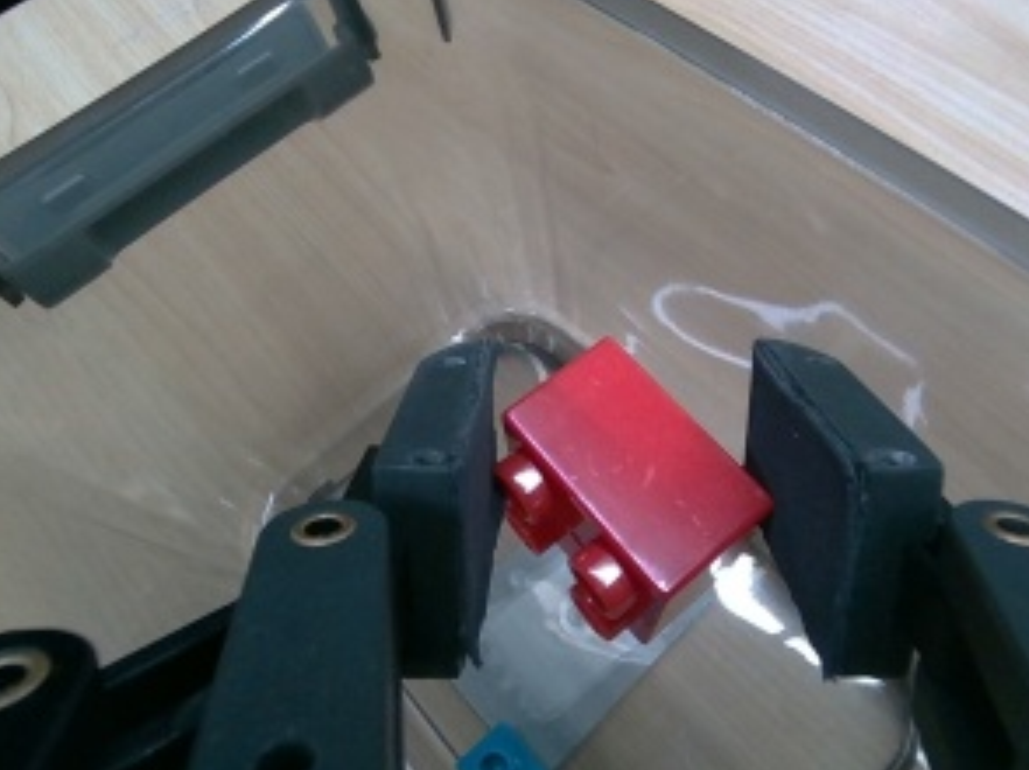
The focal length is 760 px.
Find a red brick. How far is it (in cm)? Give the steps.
Location: (635, 477)
Opposite edges: (523, 399), (696, 577)
Span in pixels = sqrt((696 - 523)**2 + (577 - 399)**2) = 248 px
Actual span ~ 3.1 cm
Distance = focal length * actual span / span in pixels = 760 * 3.1 / 248 = 9.5 cm
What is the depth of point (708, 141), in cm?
15.1
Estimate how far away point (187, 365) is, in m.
0.199
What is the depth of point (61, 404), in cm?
17.3
